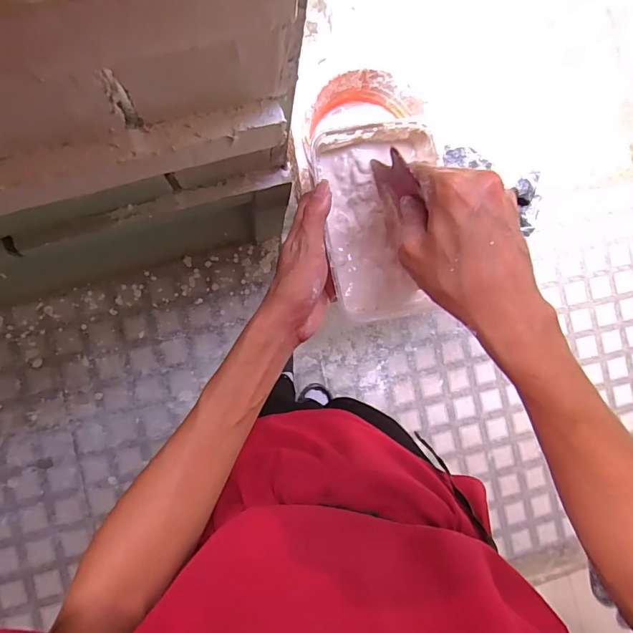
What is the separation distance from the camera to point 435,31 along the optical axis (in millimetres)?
1494

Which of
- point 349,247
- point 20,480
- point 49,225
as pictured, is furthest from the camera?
point 20,480

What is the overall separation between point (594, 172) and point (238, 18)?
5.346ft

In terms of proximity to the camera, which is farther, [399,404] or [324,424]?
[399,404]

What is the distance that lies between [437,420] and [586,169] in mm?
1050

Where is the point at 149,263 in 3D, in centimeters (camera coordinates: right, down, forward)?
(-52.3, -16.7, 137.4)

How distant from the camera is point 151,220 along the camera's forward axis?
86.3cm

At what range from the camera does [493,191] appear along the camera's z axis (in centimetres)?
27.7

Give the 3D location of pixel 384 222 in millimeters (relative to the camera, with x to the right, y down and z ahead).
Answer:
(60, -84, 393)

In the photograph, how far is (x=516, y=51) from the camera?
1.516 metres

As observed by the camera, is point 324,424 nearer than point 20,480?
Yes

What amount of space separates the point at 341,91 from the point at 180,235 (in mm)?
716

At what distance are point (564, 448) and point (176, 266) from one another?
1278 mm

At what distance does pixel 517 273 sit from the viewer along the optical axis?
28.0 cm

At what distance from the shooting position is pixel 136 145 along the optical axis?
57.7 centimetres

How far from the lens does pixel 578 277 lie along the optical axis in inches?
61.48

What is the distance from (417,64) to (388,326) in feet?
3.002

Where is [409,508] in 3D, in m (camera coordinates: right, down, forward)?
(0.084, 0.173, 0.396)

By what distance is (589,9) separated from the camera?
5.022 feet

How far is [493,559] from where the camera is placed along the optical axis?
31.6cm

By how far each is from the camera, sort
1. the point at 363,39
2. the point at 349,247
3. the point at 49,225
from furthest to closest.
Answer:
the point at 363,39 → the point at 49,225 → the point at 349,247

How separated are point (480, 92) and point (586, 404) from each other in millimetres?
1583
